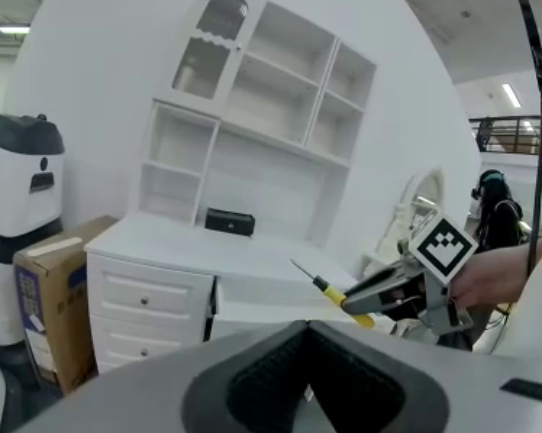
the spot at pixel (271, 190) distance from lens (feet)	4
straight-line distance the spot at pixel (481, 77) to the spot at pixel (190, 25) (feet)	19
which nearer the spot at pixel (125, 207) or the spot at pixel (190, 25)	spot at pixel (190, 25)
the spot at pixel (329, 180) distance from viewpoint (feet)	4
